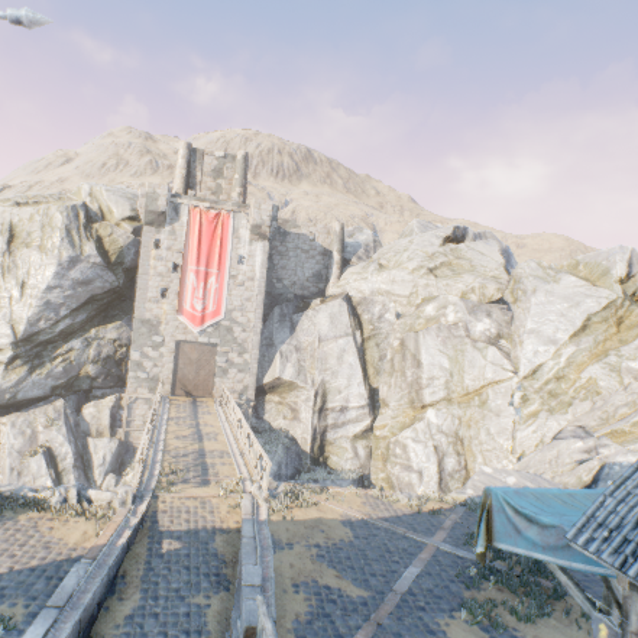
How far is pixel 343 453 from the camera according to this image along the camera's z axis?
31.8m

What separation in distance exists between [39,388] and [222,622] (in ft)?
82.4

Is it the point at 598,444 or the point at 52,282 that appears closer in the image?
the point at 598,444

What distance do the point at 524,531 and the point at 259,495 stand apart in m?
9.07

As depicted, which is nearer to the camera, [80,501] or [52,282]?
[80,501]

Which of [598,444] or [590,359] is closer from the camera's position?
[598,444]

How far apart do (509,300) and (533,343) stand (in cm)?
522

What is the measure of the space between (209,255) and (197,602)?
81.9 feet

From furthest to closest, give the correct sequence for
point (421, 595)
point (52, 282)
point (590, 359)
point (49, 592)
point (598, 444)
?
point (52, 282) → point (590, 359) → point (598, 444) → point (421, 595) → point (49, 592)

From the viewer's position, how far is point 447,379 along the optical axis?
98.0 ft

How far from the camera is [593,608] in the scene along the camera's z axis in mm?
7673

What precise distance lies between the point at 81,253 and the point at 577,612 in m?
31.7

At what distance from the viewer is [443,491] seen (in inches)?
1058

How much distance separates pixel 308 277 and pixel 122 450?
19.1m

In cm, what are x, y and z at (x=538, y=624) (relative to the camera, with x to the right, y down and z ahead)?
(474, 667, 1076)

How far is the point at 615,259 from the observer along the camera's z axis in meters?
29.4

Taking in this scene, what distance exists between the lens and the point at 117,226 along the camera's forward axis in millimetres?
34076

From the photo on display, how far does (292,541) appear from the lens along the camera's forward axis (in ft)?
42.7

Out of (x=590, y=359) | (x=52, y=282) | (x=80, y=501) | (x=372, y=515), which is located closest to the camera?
(x=80, y=501)

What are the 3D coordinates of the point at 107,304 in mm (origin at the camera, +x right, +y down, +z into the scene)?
(-15599, -1098, 32673)

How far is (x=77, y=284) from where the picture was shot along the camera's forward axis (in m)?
30.5

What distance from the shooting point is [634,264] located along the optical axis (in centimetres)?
2923

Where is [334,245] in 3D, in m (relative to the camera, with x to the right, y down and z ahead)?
(1.13, -6.11, 38.17)
